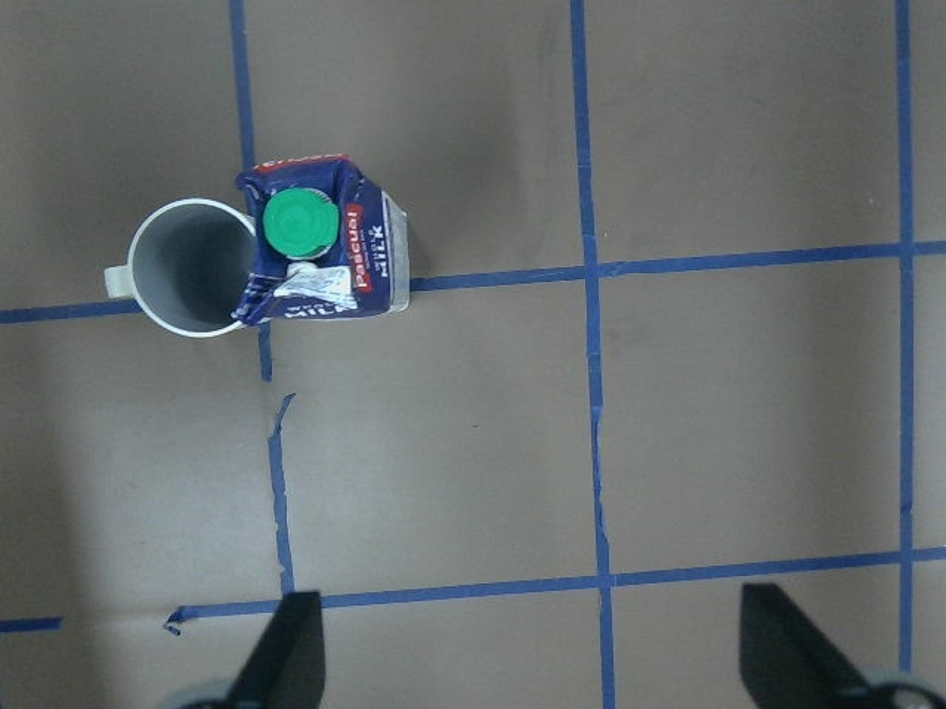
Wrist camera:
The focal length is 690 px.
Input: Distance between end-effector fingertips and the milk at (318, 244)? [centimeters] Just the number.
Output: 20.2
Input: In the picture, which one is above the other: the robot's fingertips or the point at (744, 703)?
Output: the robot's fingertips
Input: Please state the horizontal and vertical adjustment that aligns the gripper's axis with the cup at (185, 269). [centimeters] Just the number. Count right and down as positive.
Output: -21.4, -8.1
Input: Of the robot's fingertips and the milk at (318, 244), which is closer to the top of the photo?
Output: the milk at (318, 244)
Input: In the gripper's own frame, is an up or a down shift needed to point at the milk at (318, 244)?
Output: up
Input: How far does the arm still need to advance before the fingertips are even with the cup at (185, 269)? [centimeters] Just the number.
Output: 32.6
